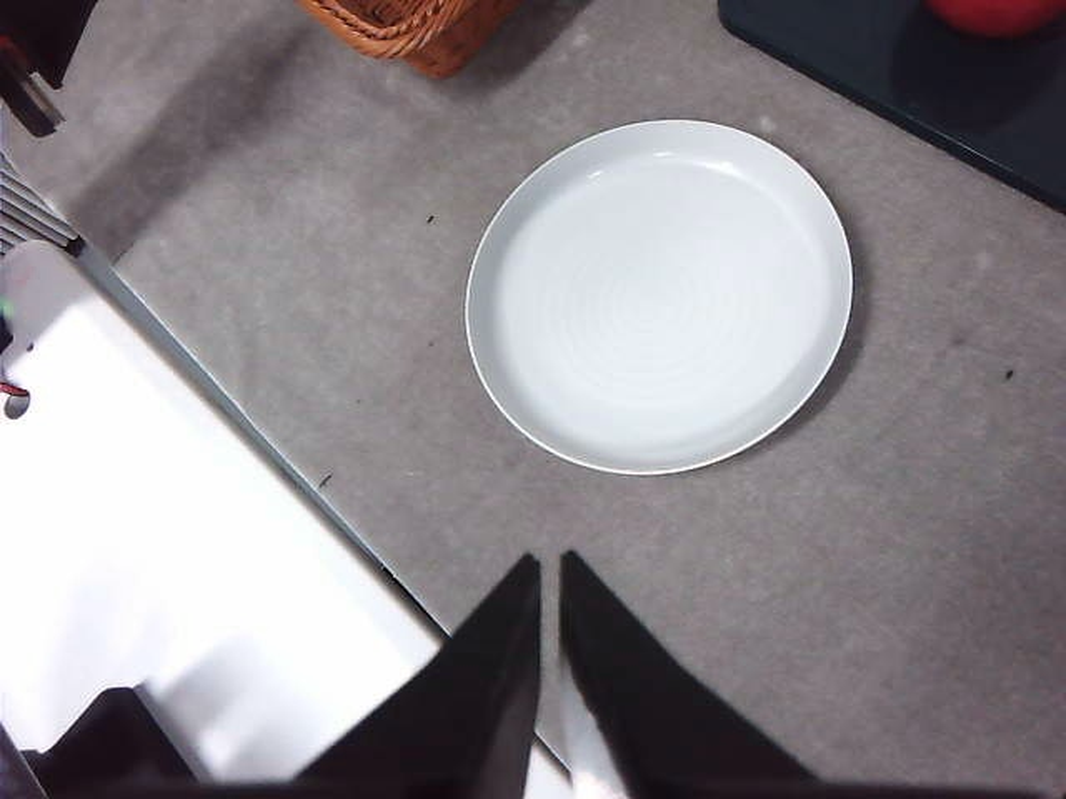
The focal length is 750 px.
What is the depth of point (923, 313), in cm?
34.2
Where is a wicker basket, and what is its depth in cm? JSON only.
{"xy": [435, 34], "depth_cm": 39.1}
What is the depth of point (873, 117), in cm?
37.6
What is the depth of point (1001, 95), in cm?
35.6
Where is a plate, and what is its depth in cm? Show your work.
Pixel: (660, 283)
Opposite edges: (467, 297), (850, 297)
Size in the image = 850 - 467 = 383 px
True size: about 18.5 cm
Distance = focal length * true size / size in the image = 750 * 18.5 / 383 = 36.2 cm
